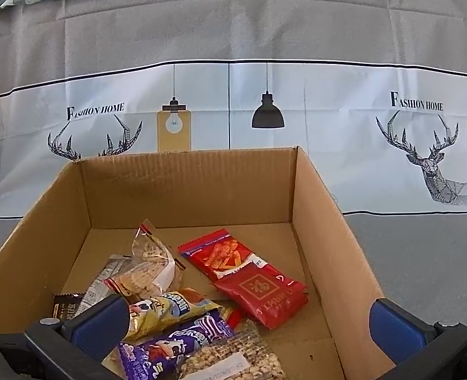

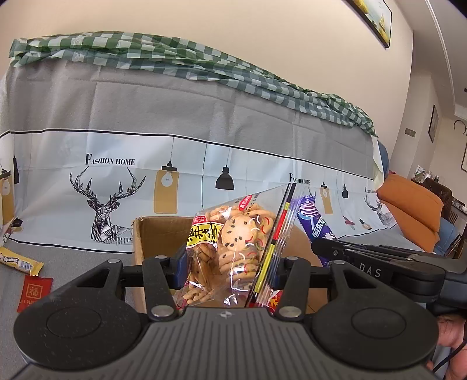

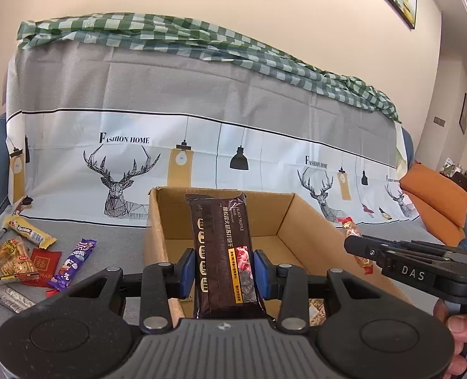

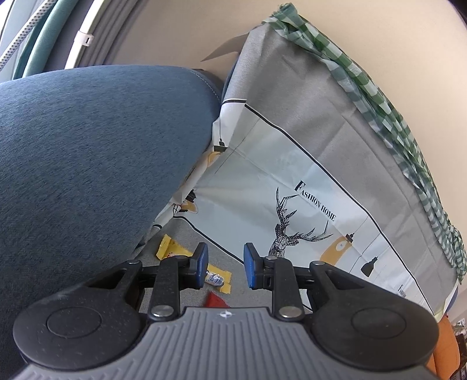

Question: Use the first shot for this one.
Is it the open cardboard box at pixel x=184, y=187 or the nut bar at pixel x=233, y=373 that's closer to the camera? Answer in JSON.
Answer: {"estimate": "nut bar"}

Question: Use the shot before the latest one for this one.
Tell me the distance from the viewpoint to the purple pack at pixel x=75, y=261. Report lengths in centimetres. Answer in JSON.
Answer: {"estimate_cm": 28.1}

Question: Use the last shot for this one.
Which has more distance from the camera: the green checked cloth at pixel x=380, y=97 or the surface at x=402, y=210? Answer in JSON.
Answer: {"estimate": "surface at x=402, y=210"}

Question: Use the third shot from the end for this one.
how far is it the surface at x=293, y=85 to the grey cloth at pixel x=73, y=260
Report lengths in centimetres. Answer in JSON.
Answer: {"estimate_cm": 84.7}

